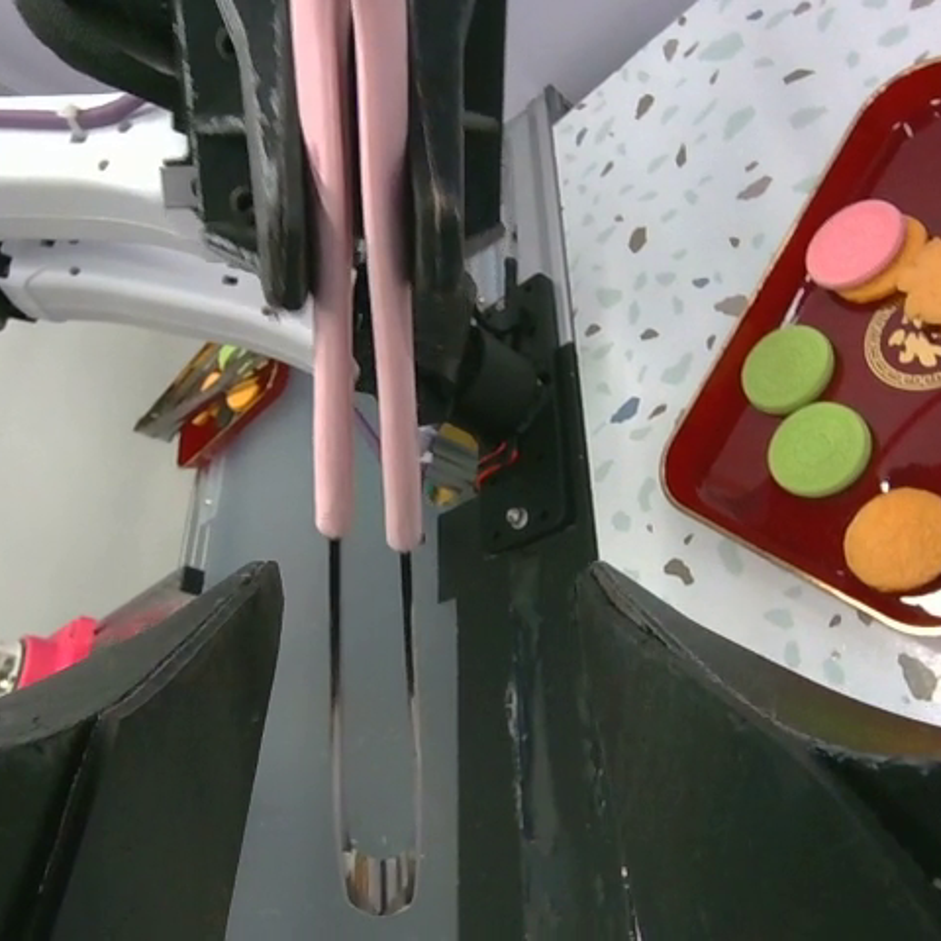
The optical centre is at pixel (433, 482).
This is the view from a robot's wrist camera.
Input: where is the green cookie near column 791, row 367 relative to the camera? answer as x, y, z in mm, using x right, y down, z forward.
Output: [172, -55, 368]
